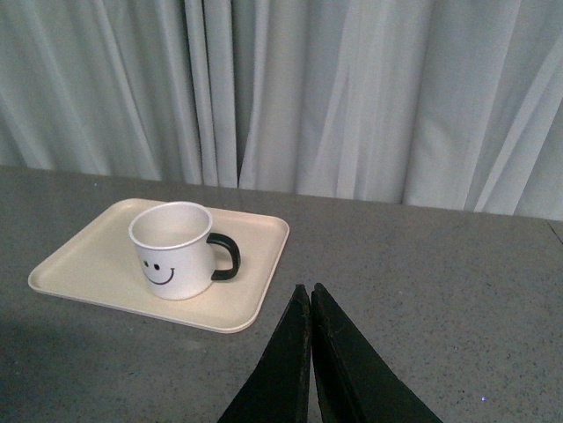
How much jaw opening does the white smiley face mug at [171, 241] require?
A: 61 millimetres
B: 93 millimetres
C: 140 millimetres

B: 93 millimetres

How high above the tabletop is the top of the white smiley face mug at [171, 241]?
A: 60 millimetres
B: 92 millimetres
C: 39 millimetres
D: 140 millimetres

B: 92 millimetres

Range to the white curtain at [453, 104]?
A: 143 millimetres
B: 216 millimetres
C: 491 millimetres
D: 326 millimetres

C: 491 millimetres

